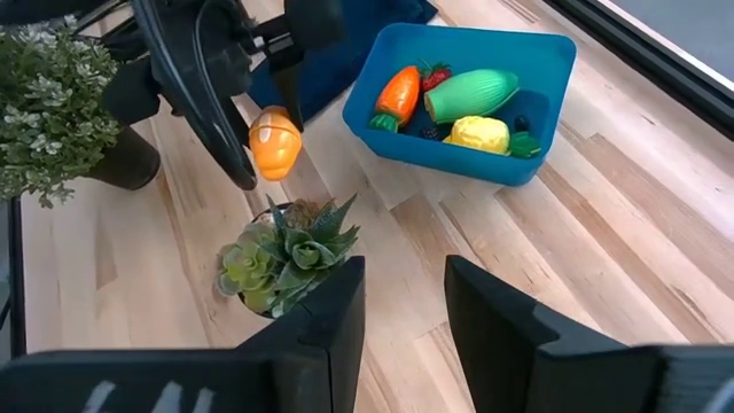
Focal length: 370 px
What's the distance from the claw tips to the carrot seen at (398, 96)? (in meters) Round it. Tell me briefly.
The separation between the fingertips and the carrot seen at (398, 96) measures 0.30 m.

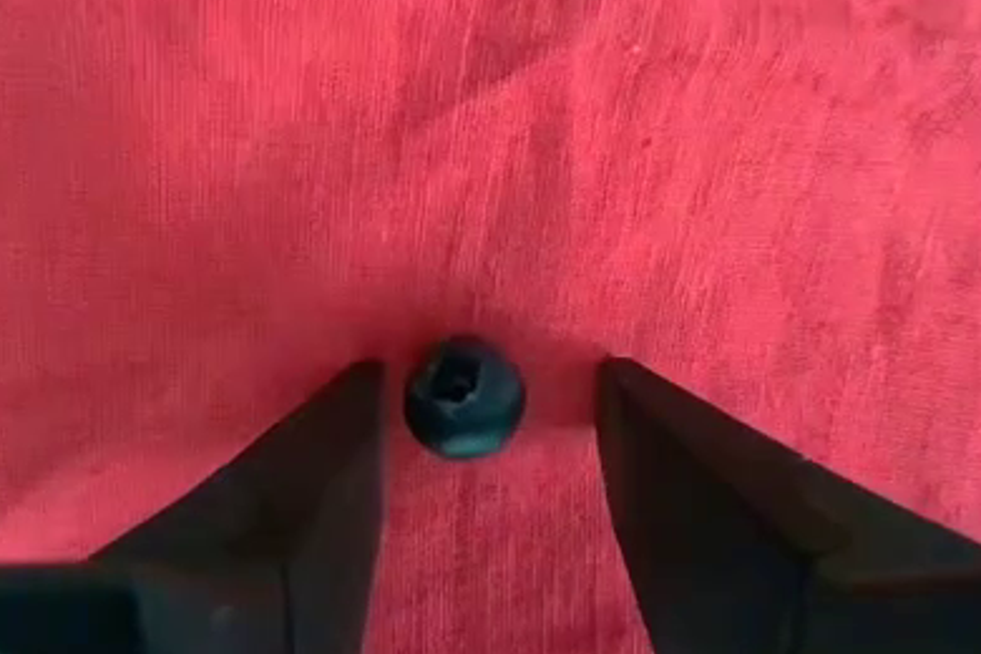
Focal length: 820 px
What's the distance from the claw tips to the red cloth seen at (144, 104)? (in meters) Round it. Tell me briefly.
The separation between the fingertips and the red cloth seen at (144, 104) measures 0.06 m.

